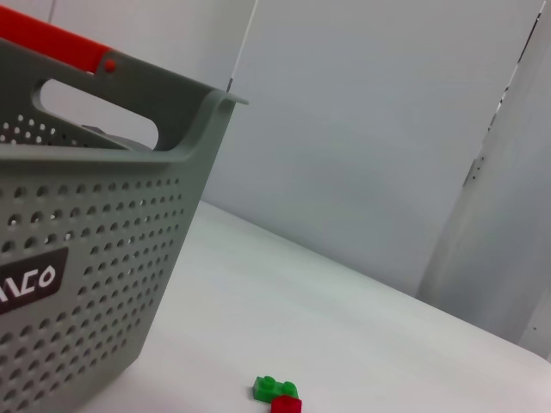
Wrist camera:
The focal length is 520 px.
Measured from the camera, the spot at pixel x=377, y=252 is 83.2 cm away.
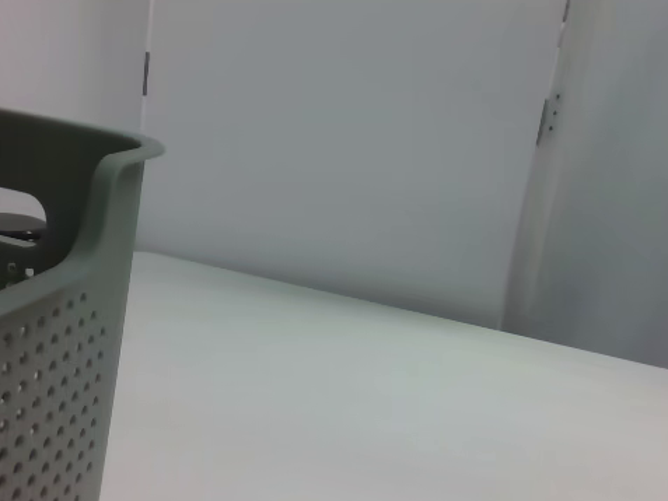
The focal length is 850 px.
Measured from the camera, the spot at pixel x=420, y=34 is 82.0 cm away.
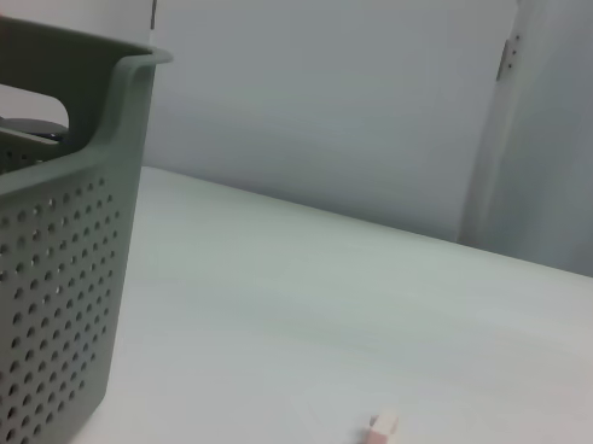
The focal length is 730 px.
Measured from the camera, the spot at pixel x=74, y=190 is 28.9 cm away.
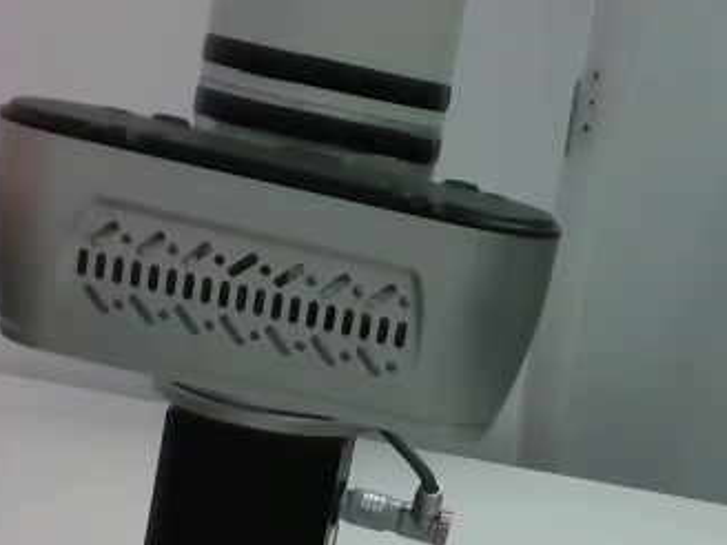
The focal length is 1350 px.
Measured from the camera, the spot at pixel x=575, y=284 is 80.1 cm away.
